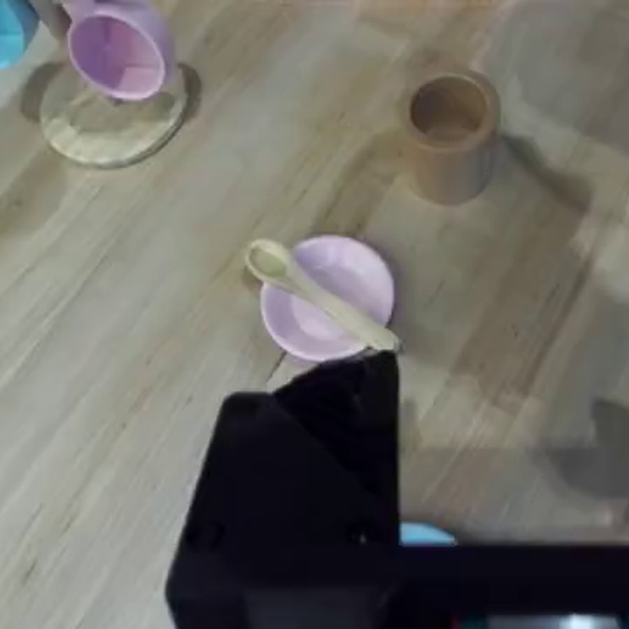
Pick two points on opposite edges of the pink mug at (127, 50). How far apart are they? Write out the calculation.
Real size ≈ 5.9 cm
Endpoints: (67, 50), (172, 50)
Size in pixels = 172 - 67 = 105 px
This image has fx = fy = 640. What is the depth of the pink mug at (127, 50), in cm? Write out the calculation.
Distance from the camera = focal length * real size / size in pixels = 640 * 5.9 / 105 = 36.0 cm
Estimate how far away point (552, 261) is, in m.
0.386
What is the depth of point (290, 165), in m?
0.420
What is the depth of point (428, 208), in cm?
40.3
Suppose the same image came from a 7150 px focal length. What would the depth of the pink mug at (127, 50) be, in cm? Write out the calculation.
Distance from the camera = focal length * real size / size in pixels = 7150 * 5.9 / 105 = 401.8 cm
